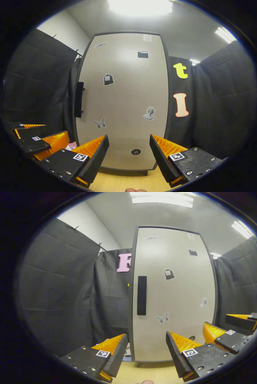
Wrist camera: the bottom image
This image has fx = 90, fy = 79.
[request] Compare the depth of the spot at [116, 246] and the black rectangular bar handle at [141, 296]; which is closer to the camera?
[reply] black rectangular bar handle at [141, 296]
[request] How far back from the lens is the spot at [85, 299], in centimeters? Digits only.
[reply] 96
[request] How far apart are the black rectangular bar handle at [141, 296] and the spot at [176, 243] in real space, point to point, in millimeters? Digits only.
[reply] 366
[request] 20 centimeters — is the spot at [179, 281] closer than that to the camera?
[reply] no
